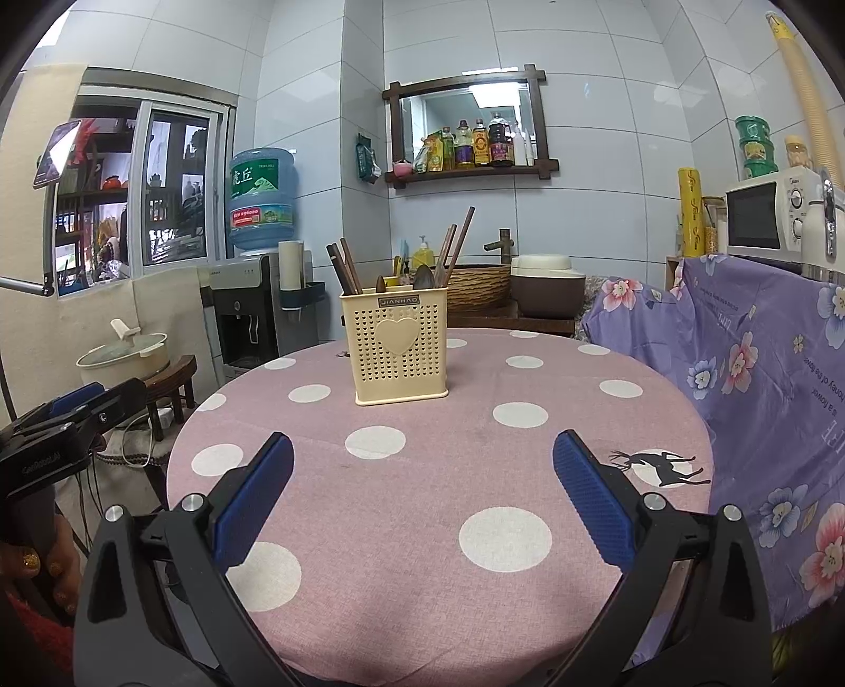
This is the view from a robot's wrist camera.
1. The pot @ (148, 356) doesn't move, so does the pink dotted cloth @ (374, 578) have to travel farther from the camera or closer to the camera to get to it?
farther
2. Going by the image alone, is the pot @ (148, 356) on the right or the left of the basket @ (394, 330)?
left
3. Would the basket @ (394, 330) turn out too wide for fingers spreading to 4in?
yes
